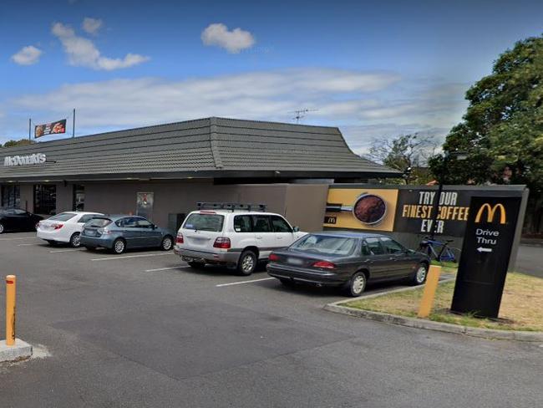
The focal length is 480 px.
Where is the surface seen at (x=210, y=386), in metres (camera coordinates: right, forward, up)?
(-0.63, 4.96, -1.87)

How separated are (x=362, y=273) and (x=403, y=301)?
1182mm

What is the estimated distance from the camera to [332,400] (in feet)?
15.6

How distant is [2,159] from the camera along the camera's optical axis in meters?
37.6

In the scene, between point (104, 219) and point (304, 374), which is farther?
point (104, 219)

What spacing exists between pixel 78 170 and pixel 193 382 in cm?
2439

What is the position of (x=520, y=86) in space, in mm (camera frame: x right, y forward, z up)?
(15941, 30922, 7503)

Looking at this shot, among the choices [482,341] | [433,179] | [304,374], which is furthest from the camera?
[433,179]

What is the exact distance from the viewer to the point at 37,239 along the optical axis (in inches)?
851

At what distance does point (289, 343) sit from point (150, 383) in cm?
227

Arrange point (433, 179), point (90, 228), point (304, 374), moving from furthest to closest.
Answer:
point (433, 179) > point (90, 228) > point (304, 374)

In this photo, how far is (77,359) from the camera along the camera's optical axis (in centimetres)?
565

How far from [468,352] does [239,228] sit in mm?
7279

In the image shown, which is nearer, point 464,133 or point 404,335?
point 404,335

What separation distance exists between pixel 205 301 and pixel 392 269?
4624mm

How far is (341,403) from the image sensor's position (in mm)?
4684

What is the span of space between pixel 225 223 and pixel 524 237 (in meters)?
30.1

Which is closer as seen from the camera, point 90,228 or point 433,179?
point 90,228

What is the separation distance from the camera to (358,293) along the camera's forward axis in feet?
34.7

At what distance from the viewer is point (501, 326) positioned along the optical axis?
7.91 m

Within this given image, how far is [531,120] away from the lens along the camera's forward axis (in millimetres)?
27859

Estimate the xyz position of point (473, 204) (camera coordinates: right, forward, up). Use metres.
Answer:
(3.55, 8.52, -0.01)

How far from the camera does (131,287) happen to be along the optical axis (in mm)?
10586
